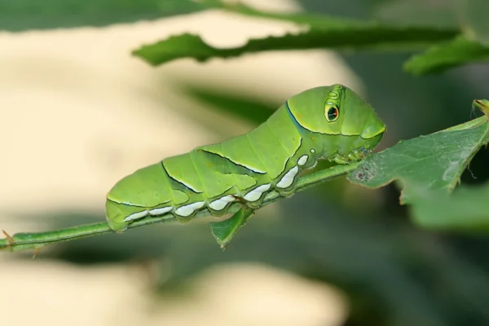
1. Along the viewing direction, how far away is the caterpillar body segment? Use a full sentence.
The camera is separated from the caterpillar body segment by 133 mm.
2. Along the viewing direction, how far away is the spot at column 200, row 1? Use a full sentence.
Looking through the camera, the spot at column 200, row 1 is about 140 mm away.
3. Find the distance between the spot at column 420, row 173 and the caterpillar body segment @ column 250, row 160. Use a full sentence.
The actual distance between the spot at column 420, row 173 and the caterpillar body segment @ column 250, row 160 is close to 37 mm.
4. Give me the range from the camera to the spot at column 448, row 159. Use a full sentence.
The spot at column 448, row 159 is at a depth of 102 mm.
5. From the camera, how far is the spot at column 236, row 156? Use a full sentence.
Relative to the camera, the spot at column 236, row 156 sits at a depth of 134 mm.
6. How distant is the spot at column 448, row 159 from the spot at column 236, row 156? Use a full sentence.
The direct distance between the spot at column 236, row 156 and the spot at column 448, row 159 works out to 39 mm.
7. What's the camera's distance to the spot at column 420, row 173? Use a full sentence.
Measured from the camera, the spot at column 420, row 173 is 101 mm away.
